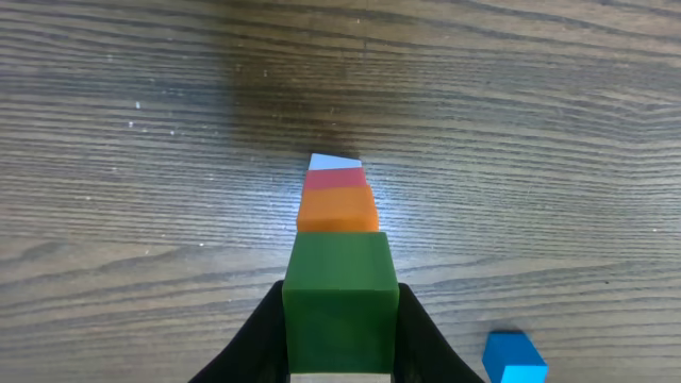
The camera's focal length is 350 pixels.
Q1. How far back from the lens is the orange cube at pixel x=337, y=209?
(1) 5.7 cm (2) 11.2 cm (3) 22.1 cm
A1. 2

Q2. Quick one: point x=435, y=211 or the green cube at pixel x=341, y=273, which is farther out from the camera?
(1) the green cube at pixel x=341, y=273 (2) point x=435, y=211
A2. 2

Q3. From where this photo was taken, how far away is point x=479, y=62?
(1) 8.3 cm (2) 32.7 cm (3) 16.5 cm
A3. 3

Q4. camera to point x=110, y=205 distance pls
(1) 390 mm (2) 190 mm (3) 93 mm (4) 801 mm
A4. 2

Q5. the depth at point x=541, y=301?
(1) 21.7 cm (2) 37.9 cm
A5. 1

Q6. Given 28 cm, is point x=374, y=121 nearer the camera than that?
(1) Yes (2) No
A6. 1

